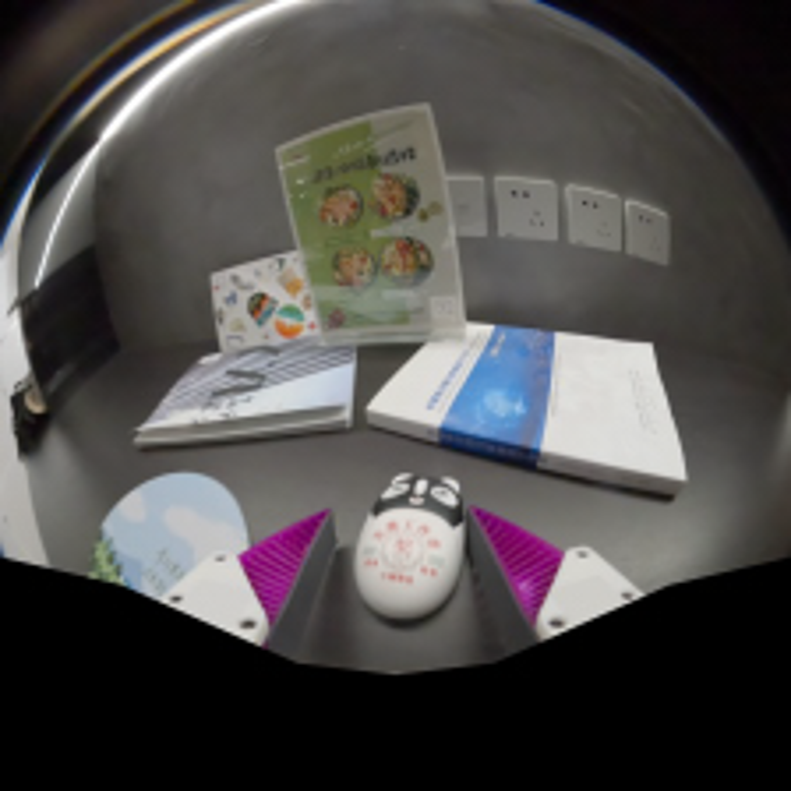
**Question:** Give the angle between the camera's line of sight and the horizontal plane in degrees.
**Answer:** 34

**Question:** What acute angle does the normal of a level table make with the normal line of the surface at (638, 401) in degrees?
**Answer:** 4

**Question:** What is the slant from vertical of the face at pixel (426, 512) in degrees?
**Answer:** 71

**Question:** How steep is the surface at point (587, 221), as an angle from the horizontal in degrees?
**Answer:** 90

